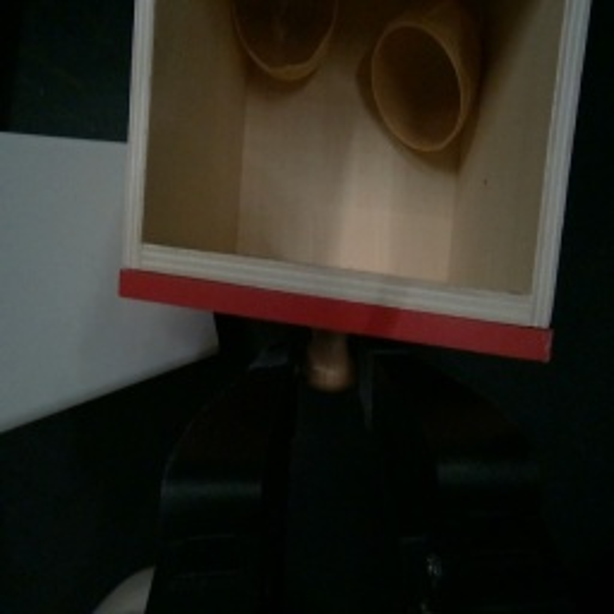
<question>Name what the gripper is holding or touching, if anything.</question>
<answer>The drawer's knob</answer>
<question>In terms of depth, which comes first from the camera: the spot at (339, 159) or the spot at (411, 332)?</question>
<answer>Going with the spot at (411, 332).</answer>
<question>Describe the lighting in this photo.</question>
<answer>The lighting is dim, with dark surroundings and deep shadows.</answer>
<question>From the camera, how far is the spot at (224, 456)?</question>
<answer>Around 8 cm.</answer>
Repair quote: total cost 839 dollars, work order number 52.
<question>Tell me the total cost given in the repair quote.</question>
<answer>The total cost is 839 dollars.</answer>
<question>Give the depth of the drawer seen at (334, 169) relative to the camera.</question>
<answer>Its depth is about 18 cm.</answer>
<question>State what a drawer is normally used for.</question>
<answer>Storing things</answer>
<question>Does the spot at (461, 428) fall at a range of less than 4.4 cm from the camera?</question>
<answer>no</answer>
